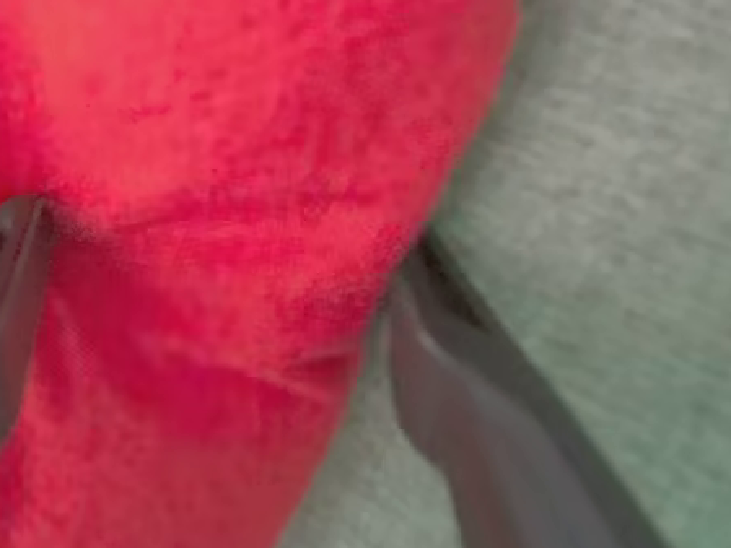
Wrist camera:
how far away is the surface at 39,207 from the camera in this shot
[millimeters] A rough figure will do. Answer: 97
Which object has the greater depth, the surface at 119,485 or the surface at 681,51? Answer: surface at 119,485
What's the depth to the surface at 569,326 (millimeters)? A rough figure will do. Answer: 98
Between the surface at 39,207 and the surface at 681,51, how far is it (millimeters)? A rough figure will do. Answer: 76
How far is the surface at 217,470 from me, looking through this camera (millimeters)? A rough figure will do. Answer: 111
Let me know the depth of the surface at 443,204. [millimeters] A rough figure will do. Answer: 99
